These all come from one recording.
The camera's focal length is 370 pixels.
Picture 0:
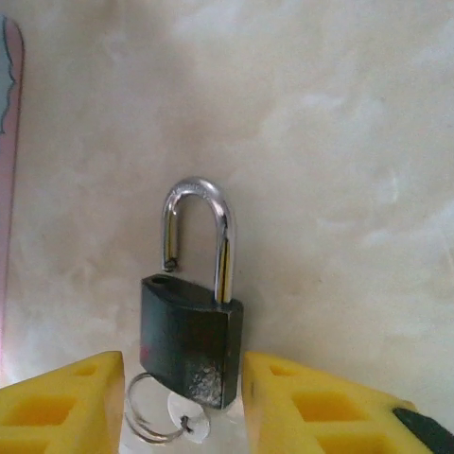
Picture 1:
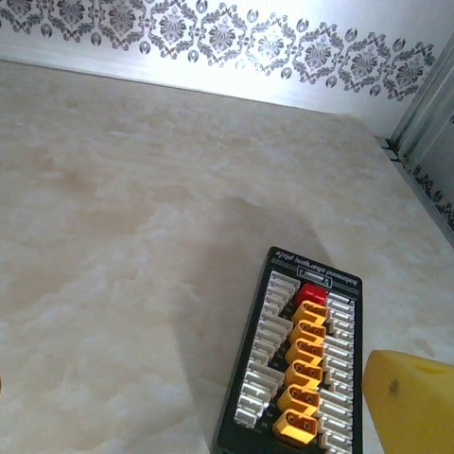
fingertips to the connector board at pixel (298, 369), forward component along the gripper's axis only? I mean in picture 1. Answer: approx. 2.9 inches
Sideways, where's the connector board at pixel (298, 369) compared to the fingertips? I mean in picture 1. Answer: right 2.4 inches
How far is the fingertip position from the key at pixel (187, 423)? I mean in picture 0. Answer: approx. 1.5 inches
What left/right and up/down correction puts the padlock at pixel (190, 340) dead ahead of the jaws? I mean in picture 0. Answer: right 0.1 inches and up 0.2 inches
